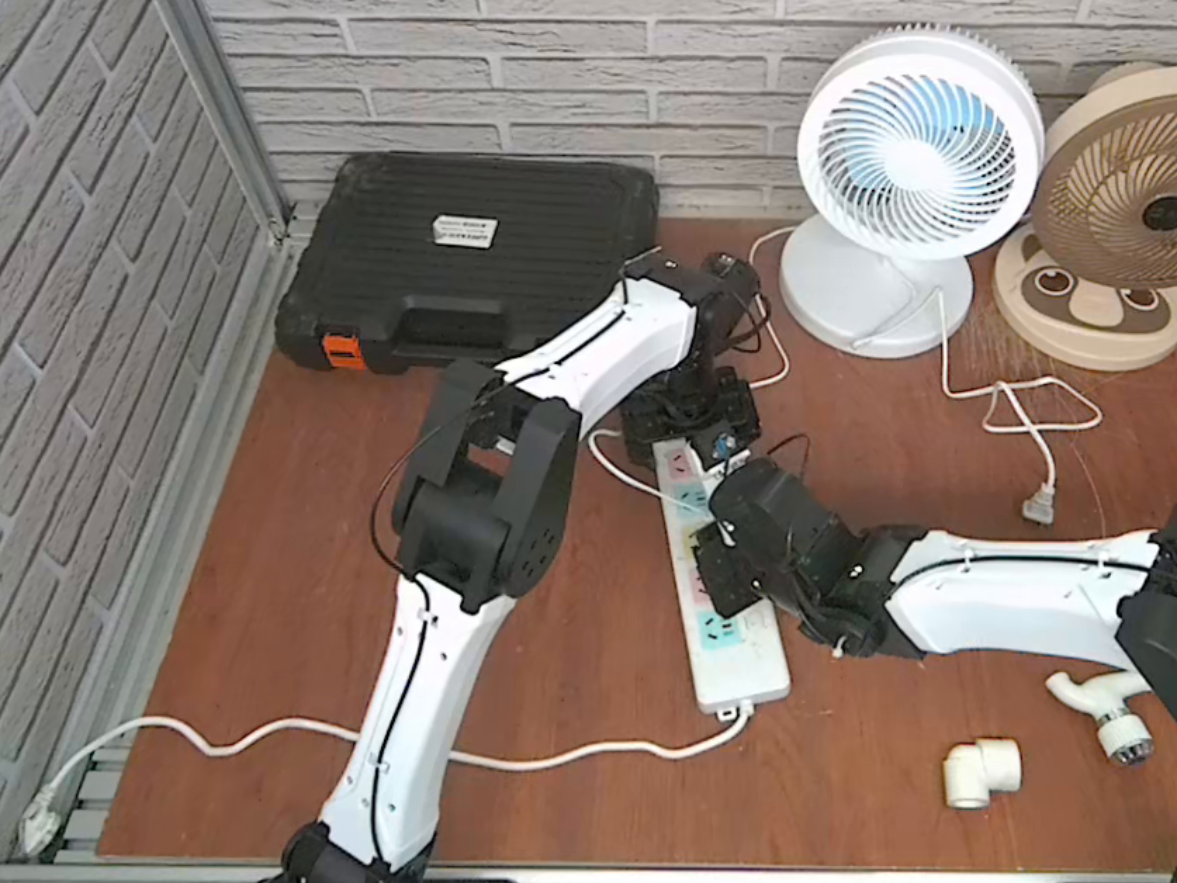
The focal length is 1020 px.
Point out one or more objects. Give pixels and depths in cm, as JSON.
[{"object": "white desk fan", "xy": [921, 146], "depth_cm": 90.4}, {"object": "black plastic tool case", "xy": [409, 263], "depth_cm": 109.9}, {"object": "white pvc elbow fitting", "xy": [975, 771], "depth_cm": 80.9}, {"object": "beige bear desk fan", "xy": [1159, 182], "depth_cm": 91.8}]
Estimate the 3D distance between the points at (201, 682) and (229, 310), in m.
0.453
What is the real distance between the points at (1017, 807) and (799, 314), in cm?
51.5
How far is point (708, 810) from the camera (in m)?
0.815
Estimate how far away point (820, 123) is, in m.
0.928
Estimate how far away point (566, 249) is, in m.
1.090
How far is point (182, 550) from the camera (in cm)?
97.8
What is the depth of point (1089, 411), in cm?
103.6
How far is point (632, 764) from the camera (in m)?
0.841
